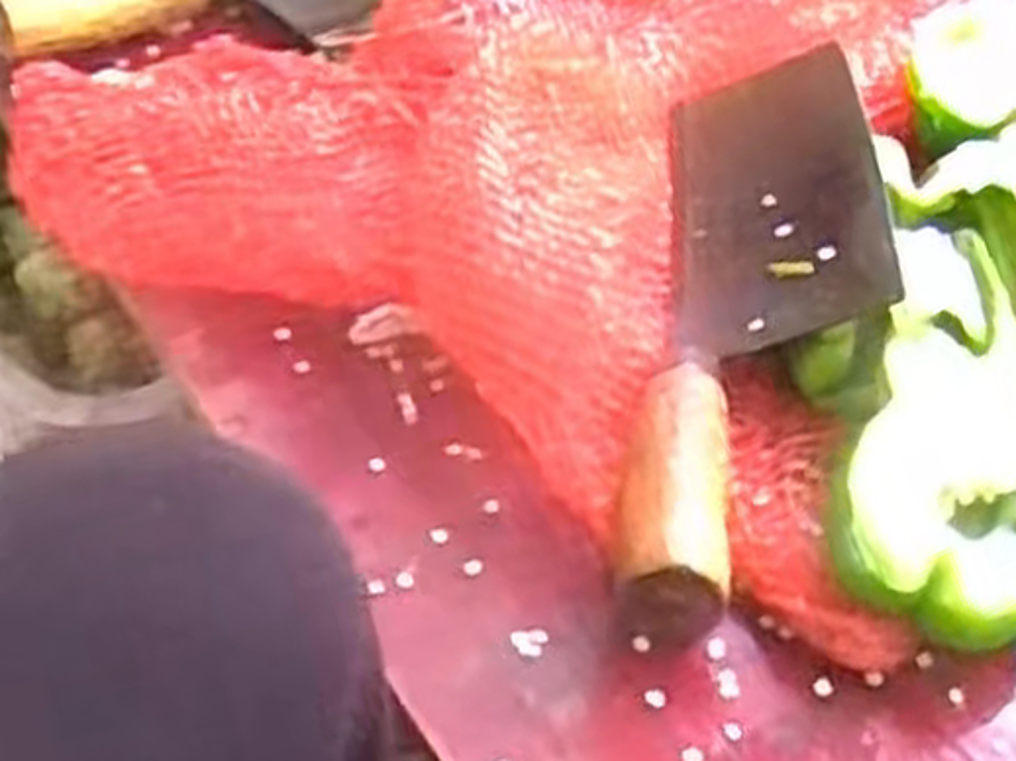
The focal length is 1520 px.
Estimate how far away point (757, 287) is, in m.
0.499
